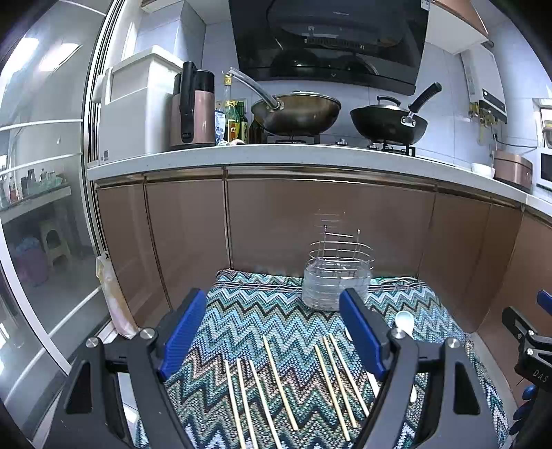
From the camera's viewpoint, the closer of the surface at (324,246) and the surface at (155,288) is the surface at (324,246).
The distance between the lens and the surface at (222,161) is 47.4 cm.
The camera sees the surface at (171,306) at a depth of 67.8 cm.
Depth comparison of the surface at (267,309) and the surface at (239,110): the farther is the surface at (239,110).
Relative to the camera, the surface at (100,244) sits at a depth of 76.3 cm.
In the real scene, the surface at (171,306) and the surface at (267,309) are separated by 44.5 cm, point to point.
